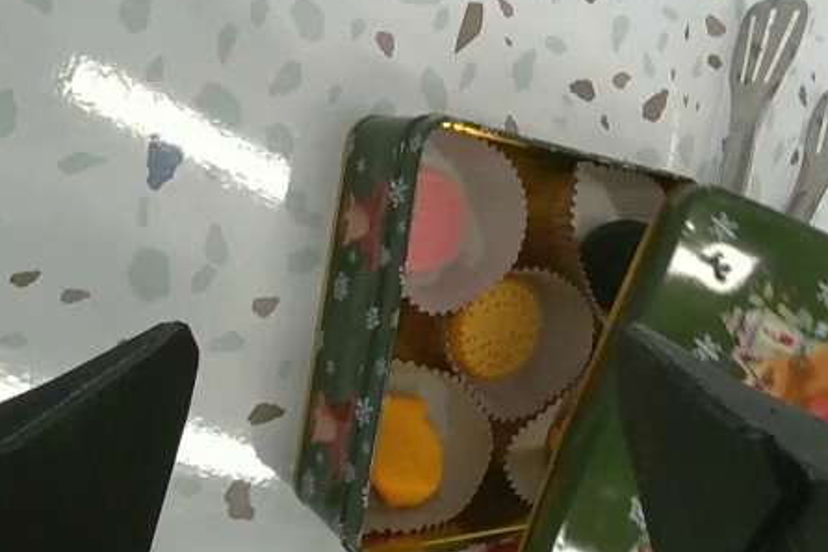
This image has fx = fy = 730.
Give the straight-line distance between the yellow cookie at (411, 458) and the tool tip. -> About 17.7 centimeters
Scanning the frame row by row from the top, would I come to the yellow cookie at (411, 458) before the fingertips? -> No
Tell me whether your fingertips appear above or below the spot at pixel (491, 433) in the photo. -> Above
